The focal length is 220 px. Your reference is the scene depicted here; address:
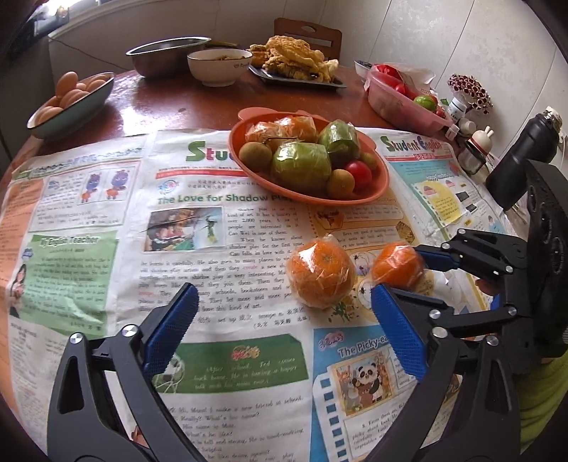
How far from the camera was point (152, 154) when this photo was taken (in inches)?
7.19

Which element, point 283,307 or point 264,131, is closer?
point 283,307

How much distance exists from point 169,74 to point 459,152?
0.630 meters

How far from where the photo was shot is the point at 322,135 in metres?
0.206

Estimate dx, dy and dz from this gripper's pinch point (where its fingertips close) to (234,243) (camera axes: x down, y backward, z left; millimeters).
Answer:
(-23, -21, 34)

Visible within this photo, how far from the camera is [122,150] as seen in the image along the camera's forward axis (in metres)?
0.179

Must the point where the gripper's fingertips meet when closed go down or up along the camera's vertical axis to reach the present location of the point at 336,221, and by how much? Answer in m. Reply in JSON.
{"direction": "up", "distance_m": 0.040}

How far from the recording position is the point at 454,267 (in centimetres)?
13.2

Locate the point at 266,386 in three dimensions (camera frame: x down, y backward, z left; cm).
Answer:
(9.3, -10.4, 1.0)

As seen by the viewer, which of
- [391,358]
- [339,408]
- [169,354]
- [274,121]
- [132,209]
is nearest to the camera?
[169,354]

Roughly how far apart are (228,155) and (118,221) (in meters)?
0.119

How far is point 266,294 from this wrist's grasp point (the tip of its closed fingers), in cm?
1.5

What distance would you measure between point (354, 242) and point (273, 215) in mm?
70

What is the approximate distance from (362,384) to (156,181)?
0.743 feet

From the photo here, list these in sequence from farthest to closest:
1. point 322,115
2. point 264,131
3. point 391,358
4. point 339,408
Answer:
point 322,115, point 264,131, point 391,358, point 339,408

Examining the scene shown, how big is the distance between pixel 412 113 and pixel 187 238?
39.5 centimetres

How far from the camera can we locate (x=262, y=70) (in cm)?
39.7

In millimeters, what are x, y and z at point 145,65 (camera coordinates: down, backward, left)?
(-311, -267, 265)

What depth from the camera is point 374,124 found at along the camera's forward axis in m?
0.333

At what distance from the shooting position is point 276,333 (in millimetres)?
124

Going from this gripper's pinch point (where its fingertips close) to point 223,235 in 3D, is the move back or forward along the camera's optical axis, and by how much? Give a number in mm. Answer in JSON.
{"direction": "forward", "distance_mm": 22}

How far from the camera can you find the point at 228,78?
290mm

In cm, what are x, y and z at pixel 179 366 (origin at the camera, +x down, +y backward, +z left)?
(8.1, -9.8, 6.1)

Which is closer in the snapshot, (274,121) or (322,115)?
(274,121)

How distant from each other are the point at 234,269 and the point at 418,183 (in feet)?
0.845

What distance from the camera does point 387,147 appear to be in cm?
28.5
